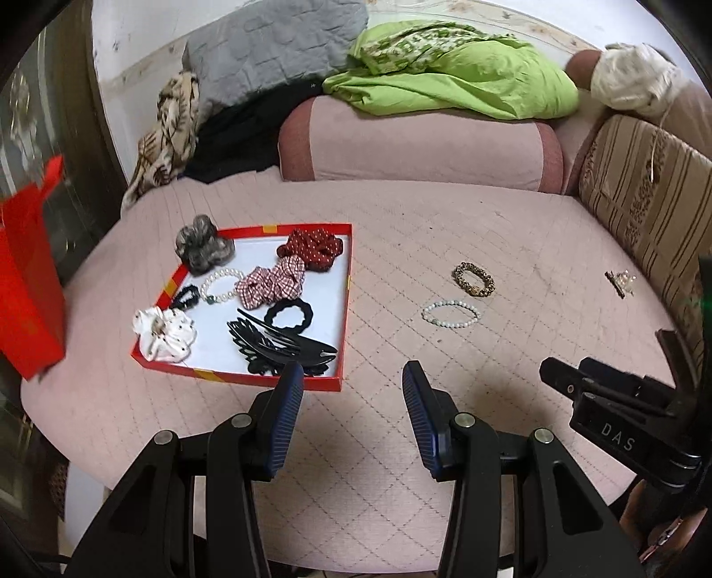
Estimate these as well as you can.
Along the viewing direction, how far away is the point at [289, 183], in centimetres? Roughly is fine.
63

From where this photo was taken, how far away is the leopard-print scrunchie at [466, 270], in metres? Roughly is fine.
0.38

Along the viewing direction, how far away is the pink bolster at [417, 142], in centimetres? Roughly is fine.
57

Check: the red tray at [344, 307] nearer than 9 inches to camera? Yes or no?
no

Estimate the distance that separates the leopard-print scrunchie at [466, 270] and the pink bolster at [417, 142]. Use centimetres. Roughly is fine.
39

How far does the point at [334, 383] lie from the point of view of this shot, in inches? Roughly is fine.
10

